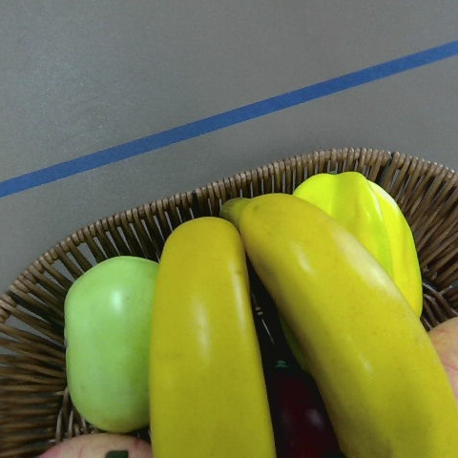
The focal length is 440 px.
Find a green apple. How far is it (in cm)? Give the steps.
Position in the image: (110, 334)
Edge pixels: (103, 429), (112, 258)
Size in the image = √((112 - 103)² + (429 - 258)²) = 171 px
Actual size ≈ 7.2 cm
Distance from the camera = focal length × actual size / size in the image = 440 × 7.2 / 171 = 18.5 cm
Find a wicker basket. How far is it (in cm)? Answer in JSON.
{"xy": [24, 316], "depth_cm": 22.1}
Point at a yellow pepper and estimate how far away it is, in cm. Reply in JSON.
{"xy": [366, 219], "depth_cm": 19.3}
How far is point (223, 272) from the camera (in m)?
0.158
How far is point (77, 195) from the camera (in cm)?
26.9
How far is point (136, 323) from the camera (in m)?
0.180
